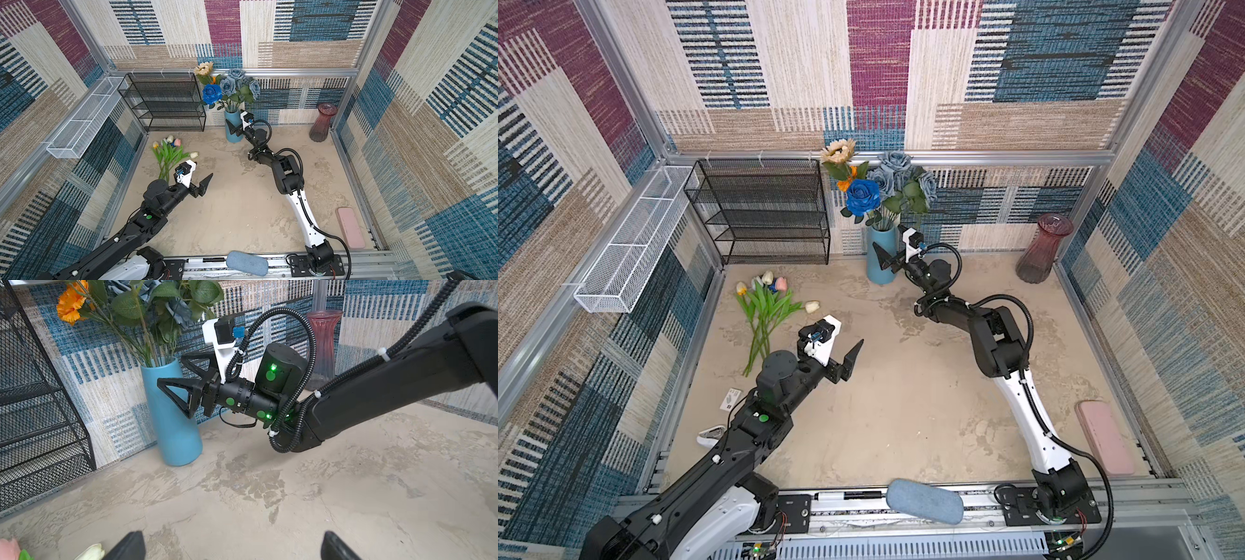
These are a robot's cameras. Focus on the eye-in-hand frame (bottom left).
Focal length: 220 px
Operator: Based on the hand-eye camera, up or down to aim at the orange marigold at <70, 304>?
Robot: up
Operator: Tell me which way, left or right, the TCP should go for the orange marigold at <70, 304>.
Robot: left
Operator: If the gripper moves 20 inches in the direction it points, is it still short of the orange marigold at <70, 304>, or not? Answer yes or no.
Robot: no
